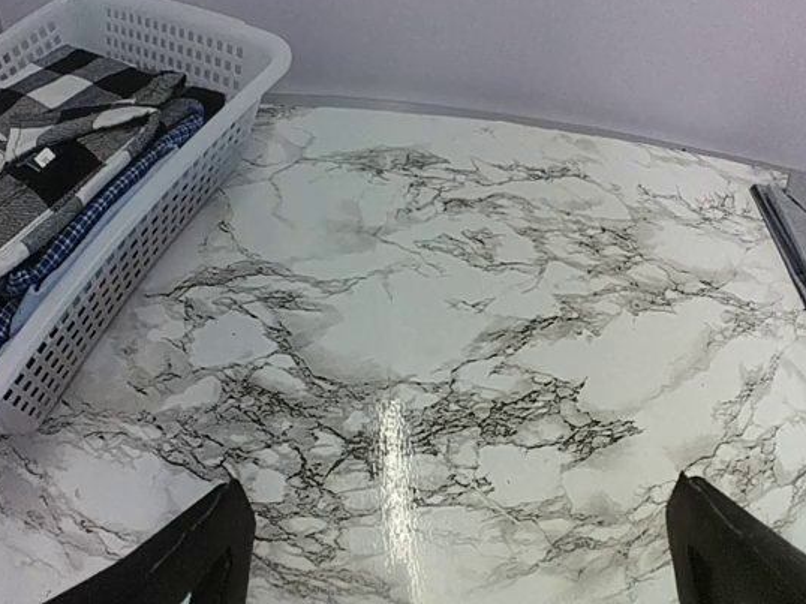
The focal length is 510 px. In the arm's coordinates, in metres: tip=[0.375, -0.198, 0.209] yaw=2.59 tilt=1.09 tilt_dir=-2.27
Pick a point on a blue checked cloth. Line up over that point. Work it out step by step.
Blue checked cloth: at (24, 278)
Going straight down, the gripper lands at: (373, 556)
Offset right in the image ≈ -0.185 m
Offset up in the image ≈ 0.086 m
Image right, in the arm's axes = (cos(yaw), sin(yaw)) = (cos(2.59), sin(2.59)) = (-0.852, 0.524)
Image up, in the arm's axes = (-sin(yaw), cos(yaw)) = (-0.524, -0.852)
Move = offset right * image right + offset up * image up = -0.185 * (-0.852, 0.524) + 0.086 * (-0.524, -0.852) = (0.113, -0.170) m
Target = tip + move = (0.375, -0.198) + (0.113, -0.170) = (0.488, -0.368) m
Length of the move = sqrt(0.113^2 + (-0.170)^2) = 0.204 m
Lined up before moving (within 0.02 m)? 0.204 >= 0.02, so no
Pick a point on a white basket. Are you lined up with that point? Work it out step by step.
White basket: at (152, 33)
Going straight down, the gripper lands at: (373, 556)
Offset right in the image ≈ -0.230 m
Offset up in the image ≈ 0.343 m
Image right, in the arm's axes = (cos(yaw), sin(yaw)) = (cos(2.59), sin(2.59)) = (-0.852, 0.524)
Image up, in the arm's axes = (-sin(yaw), cos(yaw)) = (-0.524, -0.852)
Move = offset right * image right + offset up * image up = -0.230 * (-0.852, 0.524) + 0.343 * (-0.524, -0.852) = (0.016, -0.413) m
Target = tip + move = (0.375, -0.198) + (0.016, -0.413) = (0.391, -0.611) m
Length of the move = sqrt(0.016^2 + (-0.413)^2) = 0.413 m
Lined up (within 0.02 m)? 0.413 >= 0.02, so no
